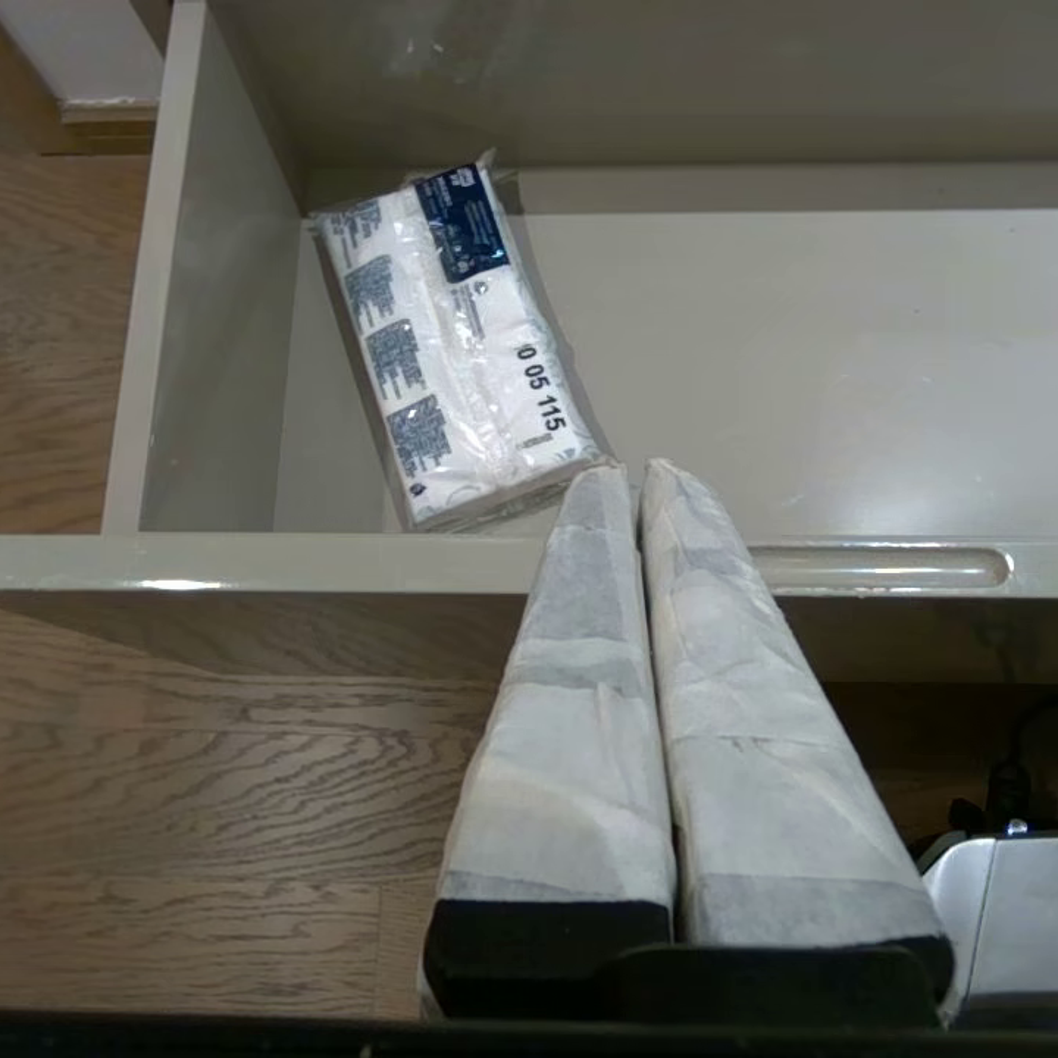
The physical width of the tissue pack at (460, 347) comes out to 10.5 cm.
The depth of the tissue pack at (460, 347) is 50.7 cm.
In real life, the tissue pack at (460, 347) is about 19.5 cm long.
